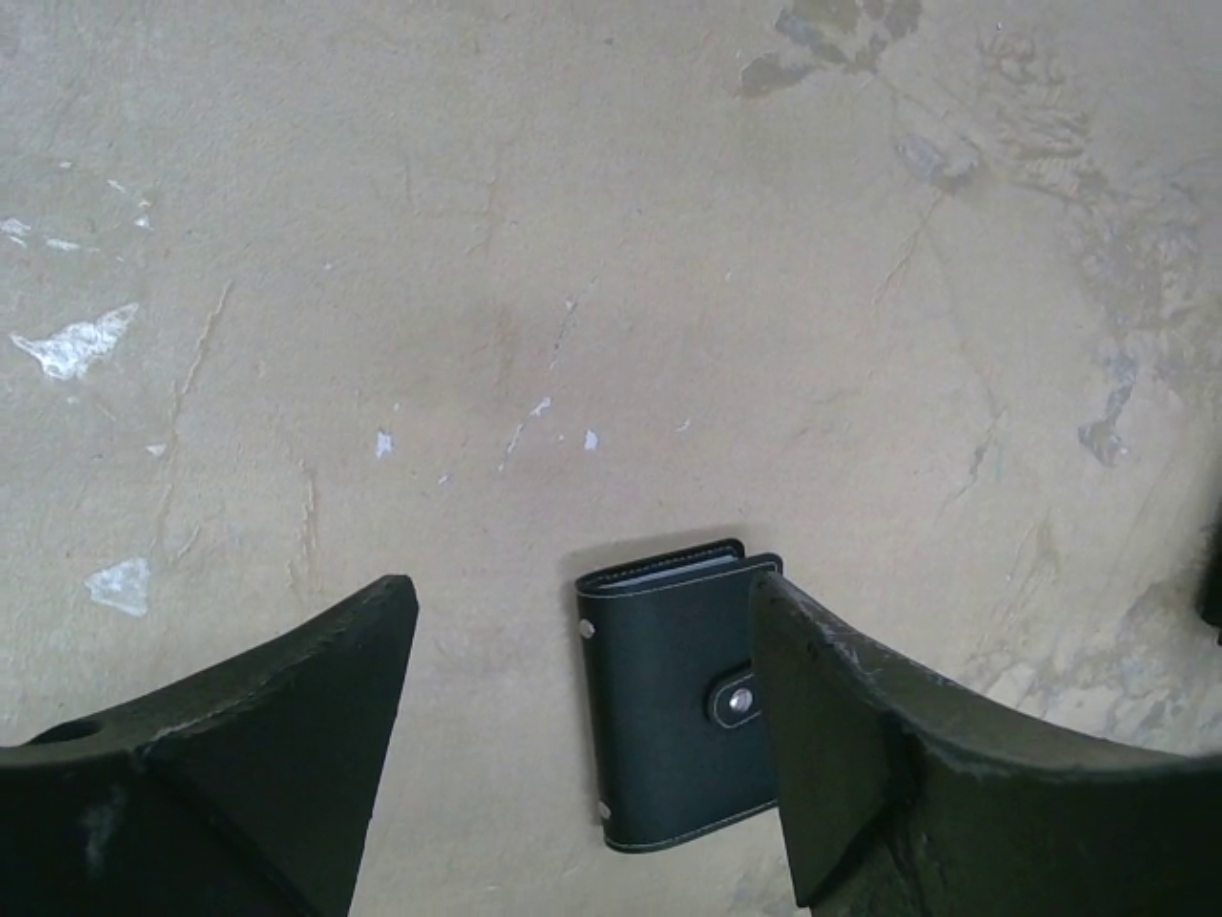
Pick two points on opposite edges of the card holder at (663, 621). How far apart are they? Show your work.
True size ≈ 10.9 cm
Opposite edges: (675, 553), (707, 832)
Apparent size = √((707 − 675)² + (832 − 553)²) = 281 px
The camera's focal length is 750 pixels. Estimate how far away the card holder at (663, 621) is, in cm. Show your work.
Depth = focal length × true size ÷ apparent size = 750 × 10.9 ÷ 281 = 29.1 cm
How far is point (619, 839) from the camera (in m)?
0.275
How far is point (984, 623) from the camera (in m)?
0.352
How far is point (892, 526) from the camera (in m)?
0.323
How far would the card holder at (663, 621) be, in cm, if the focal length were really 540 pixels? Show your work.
Depth = focal length × true size ÷ apparent size = 540 × 10.9 ÷ 281 = 20.9 cm
